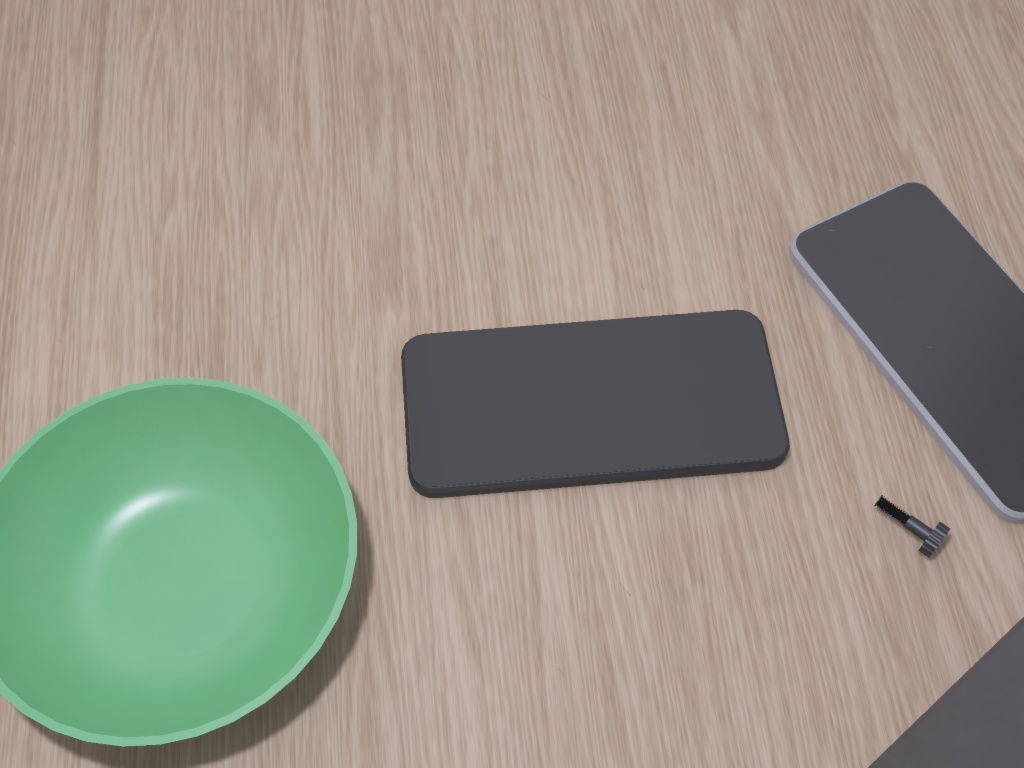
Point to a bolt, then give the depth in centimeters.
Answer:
(915, 526), 50.2 centimeters

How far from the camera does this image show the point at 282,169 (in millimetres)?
604

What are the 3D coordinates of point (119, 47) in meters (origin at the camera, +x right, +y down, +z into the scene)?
(-0.198, -0.170, 0.642)

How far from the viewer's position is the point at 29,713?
0.434 meters

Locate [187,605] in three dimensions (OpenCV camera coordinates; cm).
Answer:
(-12.5, 8.6, 49.1)

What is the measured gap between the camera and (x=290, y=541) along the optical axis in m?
0.500

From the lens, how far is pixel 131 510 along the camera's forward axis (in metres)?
0.510

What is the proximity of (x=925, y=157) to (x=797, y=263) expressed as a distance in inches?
3.75

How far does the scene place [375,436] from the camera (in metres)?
0.533

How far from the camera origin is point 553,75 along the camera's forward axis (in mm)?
634

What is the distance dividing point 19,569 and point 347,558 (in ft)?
0.418

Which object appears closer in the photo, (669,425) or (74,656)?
(74,656)

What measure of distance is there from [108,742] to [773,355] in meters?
0.309

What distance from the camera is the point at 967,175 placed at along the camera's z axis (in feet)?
1.977

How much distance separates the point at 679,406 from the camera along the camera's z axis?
53.1 centimetres

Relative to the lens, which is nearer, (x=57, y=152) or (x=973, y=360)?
(x=973, y=360)

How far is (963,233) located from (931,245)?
0.017 metres

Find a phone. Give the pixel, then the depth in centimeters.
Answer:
(590, 403), 53.1 centimeters
